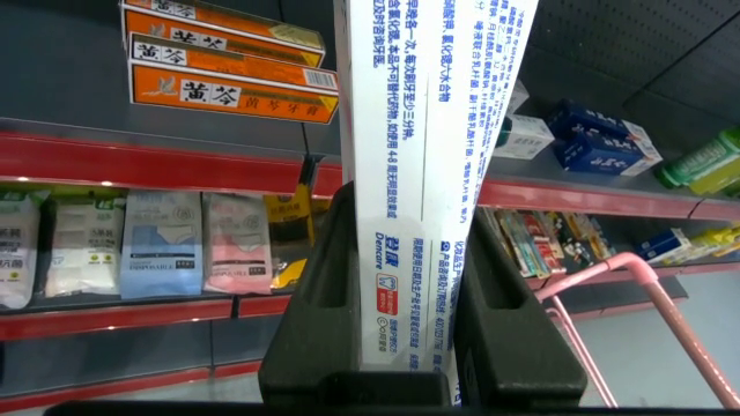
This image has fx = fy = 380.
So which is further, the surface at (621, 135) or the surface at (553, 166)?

surface at (621, 135)

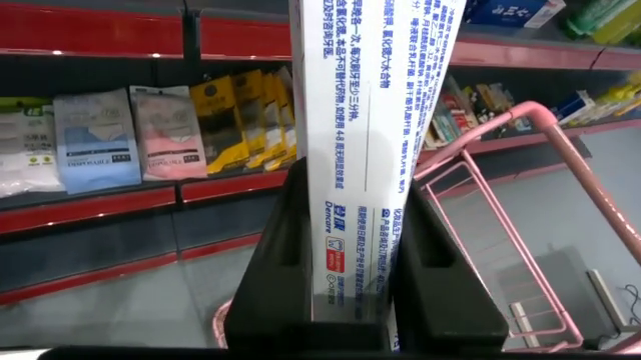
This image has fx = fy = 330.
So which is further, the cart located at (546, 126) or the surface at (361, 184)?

cart located at (546, 126)

